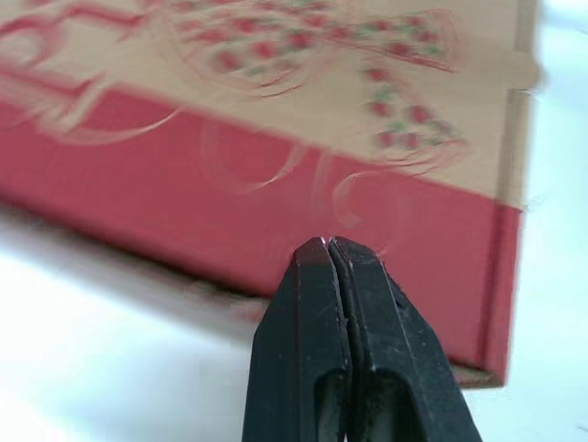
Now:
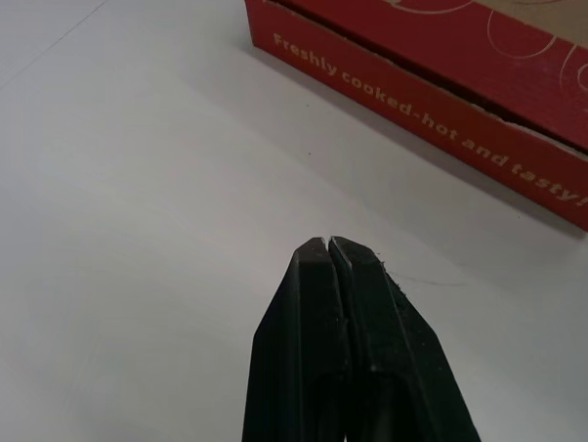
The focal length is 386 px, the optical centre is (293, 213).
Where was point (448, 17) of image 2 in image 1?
[147, 139]
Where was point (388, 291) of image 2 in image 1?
on the gripper
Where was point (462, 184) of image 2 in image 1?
hidden
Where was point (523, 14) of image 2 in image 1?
[253, 115]
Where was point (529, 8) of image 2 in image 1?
[261, 105]
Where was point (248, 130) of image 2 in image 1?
out of view
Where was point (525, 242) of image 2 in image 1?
hidden
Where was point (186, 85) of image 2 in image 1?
out of view
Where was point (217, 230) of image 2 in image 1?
out of view
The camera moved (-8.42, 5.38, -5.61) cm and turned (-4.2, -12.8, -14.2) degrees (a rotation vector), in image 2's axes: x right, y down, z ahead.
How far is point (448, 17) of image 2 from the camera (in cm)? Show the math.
Match in image 1: (147, 139)
Lens distortion: small
With the camera's turn undone = (147, 139) rotated by (4.2, 12.8, 14.2) degrees = (262, 92)
Shift in x = 262 - 448 = -186 px
Pixels from centre = 262 - 293 = -31 px
Depth = (focal length × move right - pixels from centre × move ahead) / shift = (386 × (-8.42) - (-31) × (-5.61)) / (-186) = (-3250.12 - 173.91) / (-186) = -3424.03 / (-186) = 18.4 cm
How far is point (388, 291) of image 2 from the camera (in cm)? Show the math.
Match in image 1: it moves with the camera, so can't triangulate
Estimated depth ≈ 7.0 cm
